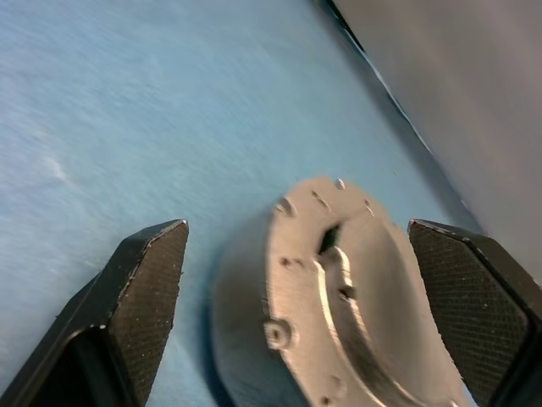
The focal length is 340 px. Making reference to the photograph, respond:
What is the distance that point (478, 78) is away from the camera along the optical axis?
1.353ft

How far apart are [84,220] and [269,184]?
98 millimetres

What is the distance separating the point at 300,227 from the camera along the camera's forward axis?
0.350ft

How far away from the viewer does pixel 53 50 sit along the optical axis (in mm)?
134

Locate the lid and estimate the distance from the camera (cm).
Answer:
(339,289), 9.7 cm

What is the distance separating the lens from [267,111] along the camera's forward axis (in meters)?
0.22

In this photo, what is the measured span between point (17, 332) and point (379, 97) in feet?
1.46

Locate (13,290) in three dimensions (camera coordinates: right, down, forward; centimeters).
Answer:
(-6.8, 2.2, 8.7)

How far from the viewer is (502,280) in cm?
6.5

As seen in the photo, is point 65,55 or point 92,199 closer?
point 92,199

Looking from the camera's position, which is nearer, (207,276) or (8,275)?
(8,275)

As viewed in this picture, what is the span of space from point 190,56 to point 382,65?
36.1 centimetres

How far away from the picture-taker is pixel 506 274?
0.216ft

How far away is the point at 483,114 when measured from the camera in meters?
0.42

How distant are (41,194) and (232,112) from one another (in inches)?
4.56

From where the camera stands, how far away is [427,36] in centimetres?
43.0

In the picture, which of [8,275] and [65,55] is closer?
[8,275]

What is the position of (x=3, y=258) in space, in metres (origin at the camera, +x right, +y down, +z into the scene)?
(-0.072, 0.014, 0.089)
